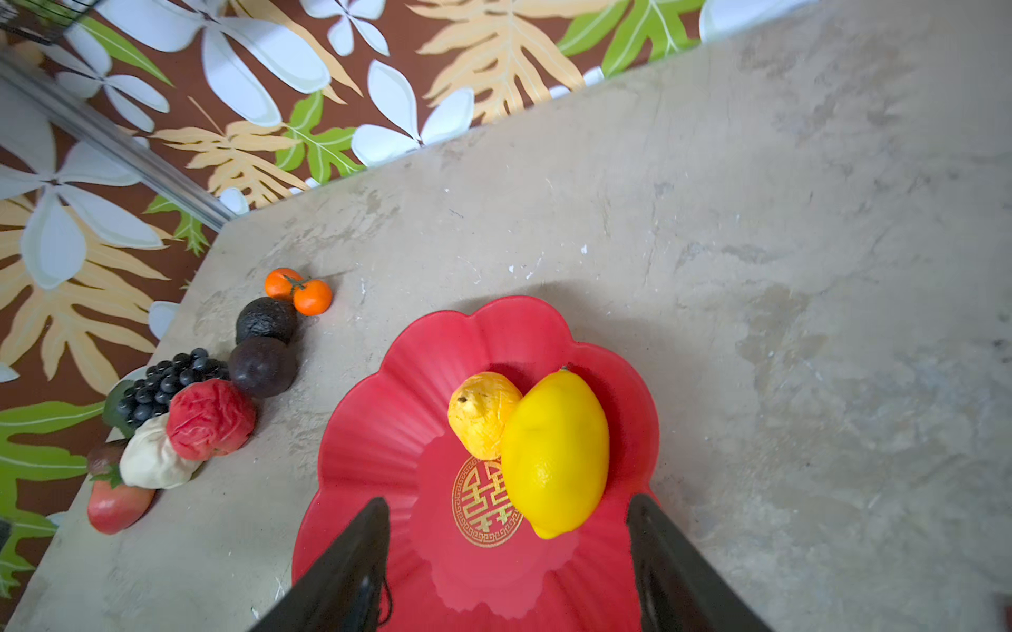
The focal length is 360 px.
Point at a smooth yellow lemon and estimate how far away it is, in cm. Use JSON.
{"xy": [556, 428], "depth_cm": 19.4}
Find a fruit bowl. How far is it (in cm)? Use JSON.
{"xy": [476, 573], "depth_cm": 23.9}
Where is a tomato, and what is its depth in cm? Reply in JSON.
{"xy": [117, 505], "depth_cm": 37.7}
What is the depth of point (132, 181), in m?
0.61
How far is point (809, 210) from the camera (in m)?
0.26
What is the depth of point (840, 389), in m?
0.21
